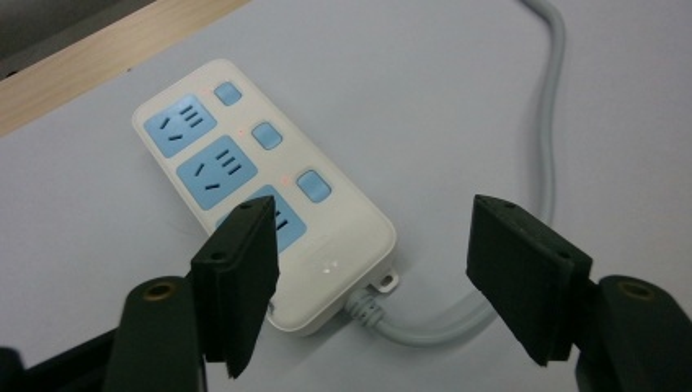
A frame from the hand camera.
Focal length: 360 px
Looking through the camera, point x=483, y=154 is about 21 cm away.
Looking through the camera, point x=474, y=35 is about 25 cm away.
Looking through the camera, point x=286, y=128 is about 19 cm away.
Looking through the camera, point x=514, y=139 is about 21 cm away.
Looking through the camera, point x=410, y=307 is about 18 cm away.
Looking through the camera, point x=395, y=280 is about 18 cm away.
